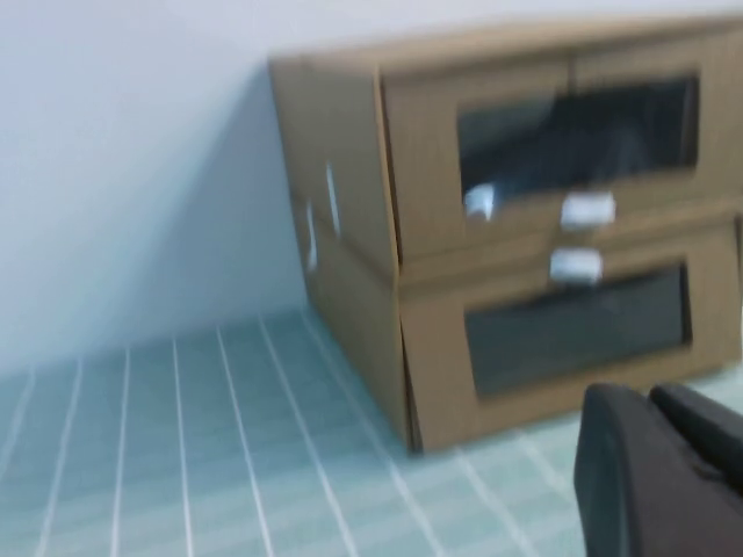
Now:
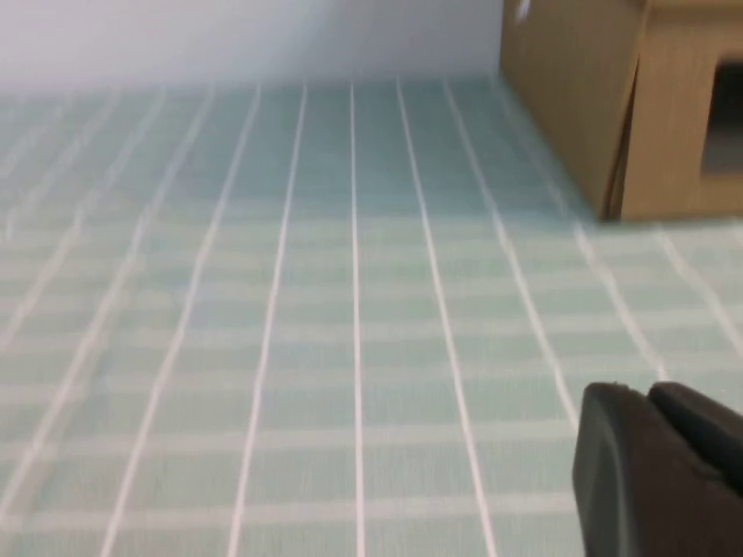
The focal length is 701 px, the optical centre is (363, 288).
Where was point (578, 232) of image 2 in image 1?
[393, 470]
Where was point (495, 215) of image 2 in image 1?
[318, 466]
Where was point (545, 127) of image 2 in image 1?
[352, 360]
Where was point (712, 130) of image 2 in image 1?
[476, 363]
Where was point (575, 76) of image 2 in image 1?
[363, 325]
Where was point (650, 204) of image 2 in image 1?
[447, 432]
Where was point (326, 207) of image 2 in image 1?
[157, 491]
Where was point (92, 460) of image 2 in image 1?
out of view
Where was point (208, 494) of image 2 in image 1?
out of view
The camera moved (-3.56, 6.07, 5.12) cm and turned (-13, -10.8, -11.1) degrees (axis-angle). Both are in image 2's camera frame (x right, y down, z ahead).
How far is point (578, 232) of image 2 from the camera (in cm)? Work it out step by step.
Match in image 1: (393, 470)
Lens distortion: small
Corrected for the turn = (393, 470) rotated by (13, 10.8, 11.1) degrees = (504, 325)
Disparity in y = 325 - 232 = 93 px
Pixels from centre = 325 - 288 = 37 px
Depth = (focal length · move down - pixels from centre · move ahead) / disparity = (701 · 6.07 - 37 · 5.12) / 93 = (4255.07 - 189.44) / 93 = 4065.63 / 93 = 43.7 cm
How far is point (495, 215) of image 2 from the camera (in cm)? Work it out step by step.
Match in image 1: (318, 466)
Lens distortion: small
Corrected for the turn = (318, 466) rotated by (13, 10.8, 11.1) degrees = (432, 305)
Disparity in y = 305 - 215 = 90 px
Pixels from centre = 305 - 288 = 17 px
Depth = (focal length · move down - pixels from centre · move ahead) / disparity = (701 · 6.07 - 17 · 5.12) / 90 = (4255.07 - 87.04) / 90 = 4168.03 / 90 = 46.3 cm
